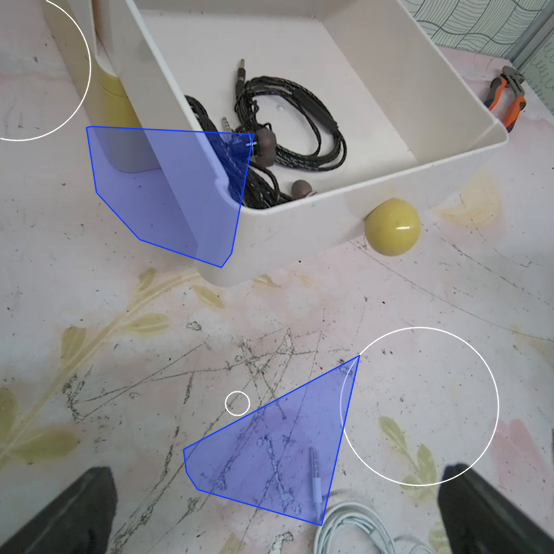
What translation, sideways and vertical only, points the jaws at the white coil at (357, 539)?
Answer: Right: 5 cm and down: 13 cm.
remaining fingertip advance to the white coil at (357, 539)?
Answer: 6 cm.
